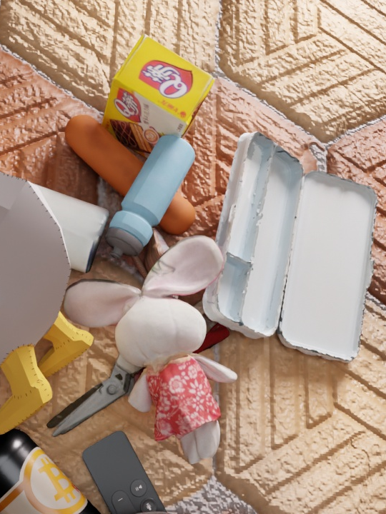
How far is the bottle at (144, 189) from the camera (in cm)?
61.5
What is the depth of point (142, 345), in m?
0.544
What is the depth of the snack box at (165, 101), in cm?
65.5
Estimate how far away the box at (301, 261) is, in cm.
68.0
